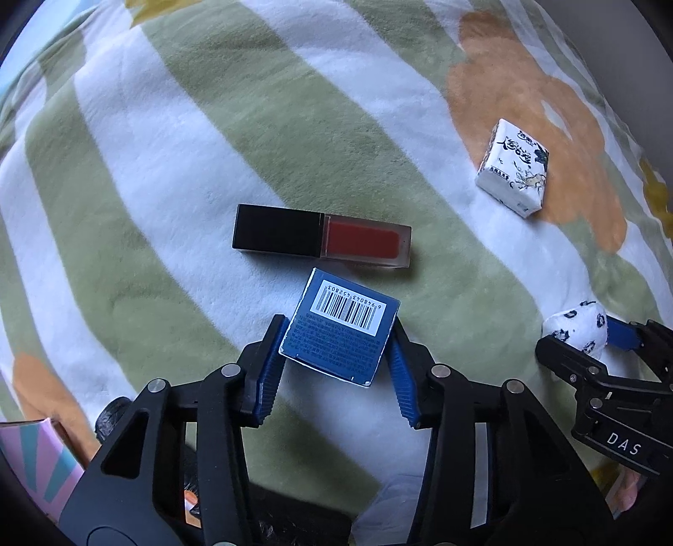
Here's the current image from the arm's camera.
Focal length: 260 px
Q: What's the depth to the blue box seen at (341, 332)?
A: Close to 9.4cm.
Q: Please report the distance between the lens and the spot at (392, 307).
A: 9.9cm from the camera.
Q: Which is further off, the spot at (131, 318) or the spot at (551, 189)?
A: It's the spot at (551, 189).
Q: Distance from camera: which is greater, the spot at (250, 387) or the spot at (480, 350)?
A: It would be the spot at (480, 350).
